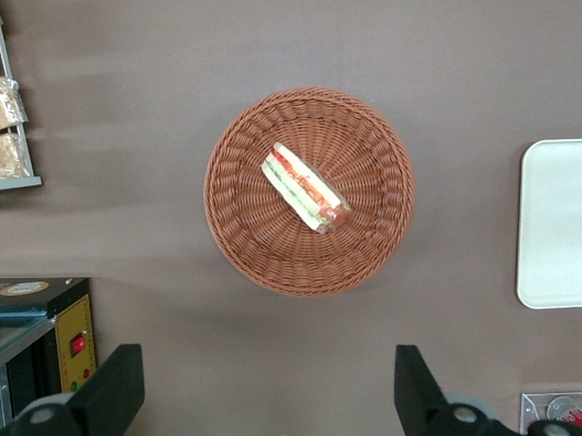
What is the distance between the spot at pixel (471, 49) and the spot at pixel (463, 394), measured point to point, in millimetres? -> 557mm.
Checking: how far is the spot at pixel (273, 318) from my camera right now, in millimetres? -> 653mm.
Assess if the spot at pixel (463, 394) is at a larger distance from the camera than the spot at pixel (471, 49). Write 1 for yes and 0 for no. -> 1
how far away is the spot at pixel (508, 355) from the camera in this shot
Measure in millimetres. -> 662mm.
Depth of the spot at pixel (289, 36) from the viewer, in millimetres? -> 589mm.
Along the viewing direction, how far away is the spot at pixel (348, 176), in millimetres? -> 606mm.
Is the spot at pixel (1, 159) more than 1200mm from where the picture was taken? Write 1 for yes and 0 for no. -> 0
